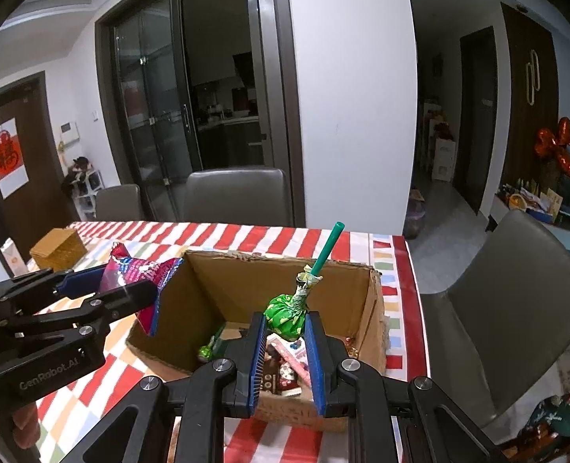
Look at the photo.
The spot at (444, 159) has a depth from the camera of 267 cm.
In this image, the depth of the spot at (360, 252) is roughly 51 cm.
When the spot at (146, 125) and the spot at (114, 364) are compared by camera distance, the farther is the spot at (146, 125).
In camera coordinates, the spot at (412, 335) has a depth of 32 cm.
The spot at (454, 140) is at a depth of 253 cm.
Along the camera's viewing axis, the spot at (407, 227) is 170 cm out.
The spot at (146, 125) and the spot at (412, 335) sit about 198 cm from each other.
